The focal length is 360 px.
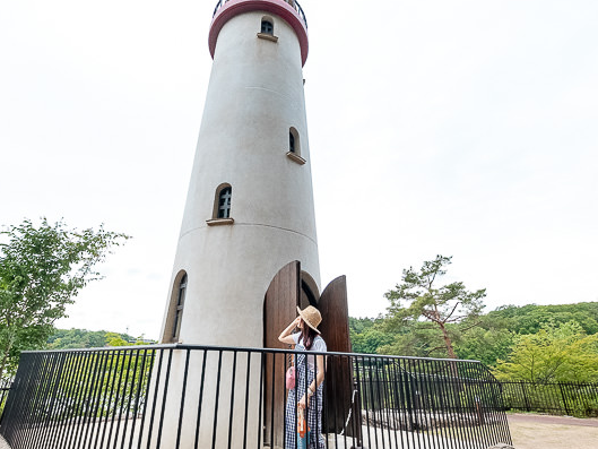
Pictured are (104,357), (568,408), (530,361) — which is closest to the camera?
(104,357)

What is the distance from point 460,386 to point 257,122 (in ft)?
21.6

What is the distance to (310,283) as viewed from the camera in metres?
7.56

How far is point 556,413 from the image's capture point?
1888 centimetres

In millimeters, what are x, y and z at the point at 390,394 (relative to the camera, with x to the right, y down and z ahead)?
(1179, 2213, 4818)

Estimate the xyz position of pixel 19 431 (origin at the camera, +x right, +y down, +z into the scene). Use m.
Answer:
(-4.49, 3.30, 5.58)

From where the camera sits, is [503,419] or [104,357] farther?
[503,419]

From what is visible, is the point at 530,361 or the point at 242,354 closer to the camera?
the point at 242,354

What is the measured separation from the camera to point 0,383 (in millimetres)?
9897

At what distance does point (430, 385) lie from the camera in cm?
565

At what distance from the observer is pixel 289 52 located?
9.69m

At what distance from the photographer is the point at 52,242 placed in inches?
488

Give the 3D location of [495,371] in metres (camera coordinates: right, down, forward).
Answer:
(13.61, 10.20, 26.02)

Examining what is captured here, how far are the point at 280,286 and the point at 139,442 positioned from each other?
4.06 metres

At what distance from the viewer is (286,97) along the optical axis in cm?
883

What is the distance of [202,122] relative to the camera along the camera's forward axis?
8869mm

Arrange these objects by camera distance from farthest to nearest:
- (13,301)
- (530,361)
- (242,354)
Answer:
(530,361) > (13,301) > (242,354)

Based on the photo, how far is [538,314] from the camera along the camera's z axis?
4970cm

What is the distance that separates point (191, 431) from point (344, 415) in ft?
8.54

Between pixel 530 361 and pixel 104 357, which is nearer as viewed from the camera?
pixel 104 357

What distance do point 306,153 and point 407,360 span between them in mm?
5524

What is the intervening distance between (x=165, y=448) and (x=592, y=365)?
24085mm

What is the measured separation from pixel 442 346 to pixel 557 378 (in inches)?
278
